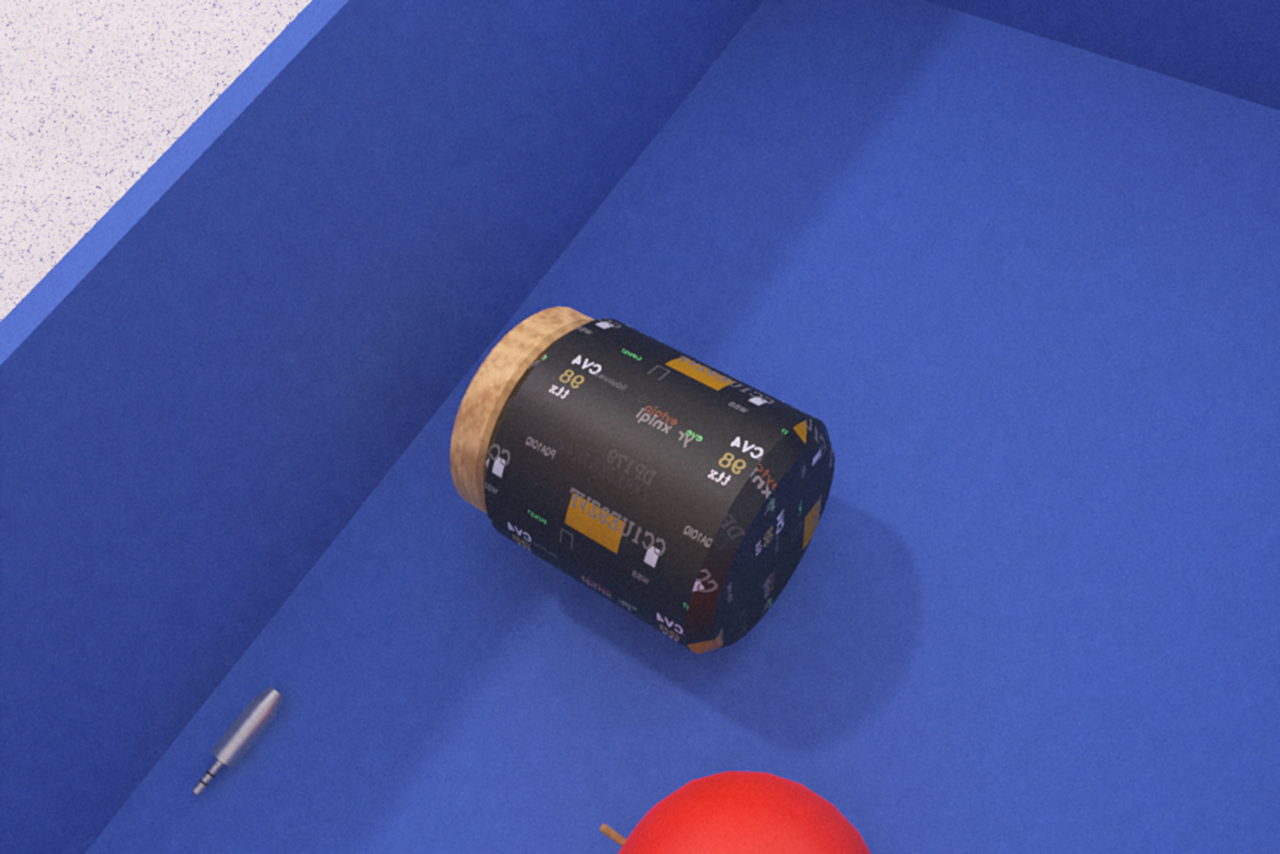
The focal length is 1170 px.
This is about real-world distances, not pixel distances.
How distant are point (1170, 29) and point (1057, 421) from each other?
171 millimetres

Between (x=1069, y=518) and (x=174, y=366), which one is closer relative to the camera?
(x=174, y=366)

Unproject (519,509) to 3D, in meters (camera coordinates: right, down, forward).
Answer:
(-0.038, 0.026, 0.368)

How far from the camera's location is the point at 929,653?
38.5 cm

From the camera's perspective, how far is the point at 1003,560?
0.395 m

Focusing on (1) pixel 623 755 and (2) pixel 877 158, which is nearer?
(1) pixel 623 755

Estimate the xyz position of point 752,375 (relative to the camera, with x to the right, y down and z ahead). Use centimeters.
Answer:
(4.3, -2.0, 44.7)

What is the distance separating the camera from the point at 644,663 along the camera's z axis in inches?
15.80

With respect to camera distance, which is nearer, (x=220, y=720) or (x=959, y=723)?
(x=959, y=723)

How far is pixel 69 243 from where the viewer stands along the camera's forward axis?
0.555 meters

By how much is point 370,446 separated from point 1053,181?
286 mm

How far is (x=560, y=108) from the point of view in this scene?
0.446m

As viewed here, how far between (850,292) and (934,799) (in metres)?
0.193

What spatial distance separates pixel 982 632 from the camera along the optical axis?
1.262 ft

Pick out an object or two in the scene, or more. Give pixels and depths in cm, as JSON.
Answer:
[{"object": "jar", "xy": [642, 473], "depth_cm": 34.4}]

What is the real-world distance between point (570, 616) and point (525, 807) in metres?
0.066

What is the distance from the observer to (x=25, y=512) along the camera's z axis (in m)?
0.322

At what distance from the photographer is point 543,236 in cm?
47.5
